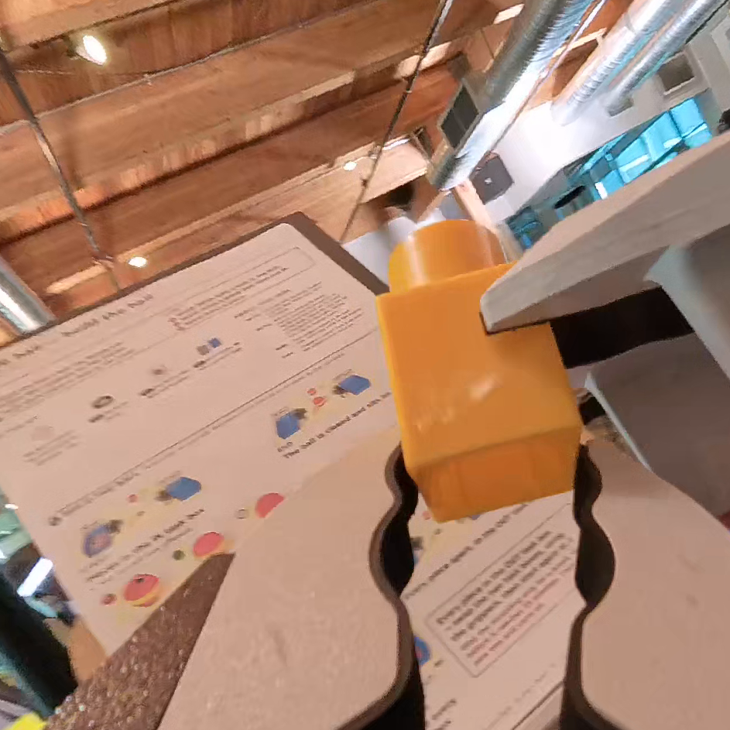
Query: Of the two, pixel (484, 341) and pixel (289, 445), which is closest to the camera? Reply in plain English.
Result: Of pixel (484, 341) and pixel (289, 445), the shallower in depth is pixel (484, 341).
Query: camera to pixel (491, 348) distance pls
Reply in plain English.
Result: Pixel (491, 348) lies at roughly 11.5 cm from the camera.
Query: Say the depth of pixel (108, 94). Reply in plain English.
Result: The range from the camera to pixel (108, 94) is 453.7 cm.
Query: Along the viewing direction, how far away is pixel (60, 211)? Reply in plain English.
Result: The range from the camera to pixel (60, 211) is 540.2 cm.
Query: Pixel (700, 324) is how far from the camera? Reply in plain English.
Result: The estimated depth of pixel (700, 324) from the camera is 9.8 cm.
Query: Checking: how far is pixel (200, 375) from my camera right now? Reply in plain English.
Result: From the look of it, pixel (200, 375) is 48.4 cm from the camera.
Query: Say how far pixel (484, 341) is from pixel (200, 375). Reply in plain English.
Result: The straight-line distance between pixel (484, 341) and pixel (200, 375) is 39.1 cm.
